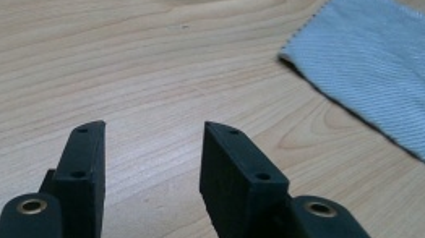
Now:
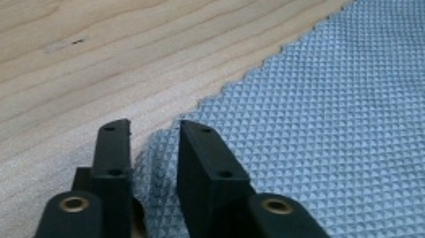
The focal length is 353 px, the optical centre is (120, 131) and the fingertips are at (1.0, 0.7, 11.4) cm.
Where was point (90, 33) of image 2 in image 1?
[191, 24]
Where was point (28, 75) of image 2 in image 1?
[162, 37]
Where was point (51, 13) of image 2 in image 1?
[168, 11]
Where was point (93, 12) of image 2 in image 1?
[191, 14]
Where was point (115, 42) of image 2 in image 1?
[206, 31]
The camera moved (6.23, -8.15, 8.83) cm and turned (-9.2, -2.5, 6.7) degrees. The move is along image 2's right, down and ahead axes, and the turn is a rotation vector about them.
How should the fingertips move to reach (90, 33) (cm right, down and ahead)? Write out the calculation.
Match in image 1: (191, 24)
Lens distortion: small
Without the rotation = (191, 24) rotated by (9.2, 2.5, -6.7) degrees = (195, -52)
Disparity in x = 195 - 90 = 105 px
Pixels from centre = 195 - 120 = 75 px
Depth = (focal length * move right - pixels from centre * move ahead) / disparity = (353 * 6.23 - 75 * 8.83) / 105 = (2199.19 - 662.25) / 105 = 1536.94 / 105 = 14.6 cm
Right of the camera = (x - centre x) * depth / focal length = (90 - 120) * 14.6 / 353 = -1.2 cm
Down from the camera = (y - centre y) * depth / focal length = (33 - 131) * 14.6 / 353 = -4.1 cm
From the fingertips = (right, down, depth) - fingertips = (-1.2, -4.1, 14.6) - (1.0, 0.7, 11.4) = (-2.2, -4.8, 3.2) cm
Between the fingers? no
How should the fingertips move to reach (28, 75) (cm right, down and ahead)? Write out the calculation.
Match in image 1: (162, 37)
Lens distortion: small
Without the rotation = (162, 37) rotated by (9.2, 2.5, -6.7) degrees = (165, -33)
Disparity in x = 165 - 28 = 137 px
Pixels from centre = 165 - 120 = 45 px
Depth = (focal length * move right - pixels from centre * move ahead) / disparity = (353 * 6.23 - 45 * 8.83) / 137 = (2199.19 - 397.35) / 137 = 1801.84 / 137 = 13.2 cm
Right of the camera = (x - centre x) * depth / focal length = (28 - 120) * 13.2 / 353 = -3.4 cm
Down from the camera = (y - centre y) * depth / focal length = (75 - 131) * 13.2 / 353 = -2.1 cm
From the fingertips = (right, down, depth) - fingertips = (-3.4, -2.1, 13.2) - (1.0, 0.7, 11.4) = (-4.4, -2.8, 1.8) cm
Between the fingers? no
